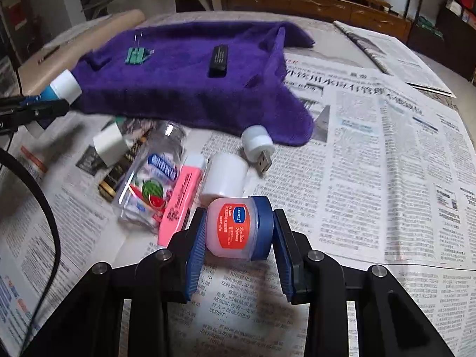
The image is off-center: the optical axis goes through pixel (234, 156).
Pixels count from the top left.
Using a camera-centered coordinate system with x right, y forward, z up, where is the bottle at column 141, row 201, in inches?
(-2.6, 5.3, -1.1)
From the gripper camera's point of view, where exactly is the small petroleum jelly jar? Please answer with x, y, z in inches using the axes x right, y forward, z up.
(0.0, 4.0, -1.2)
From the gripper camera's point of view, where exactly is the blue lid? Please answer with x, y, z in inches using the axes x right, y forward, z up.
(0.5, 4.1, -1.2)
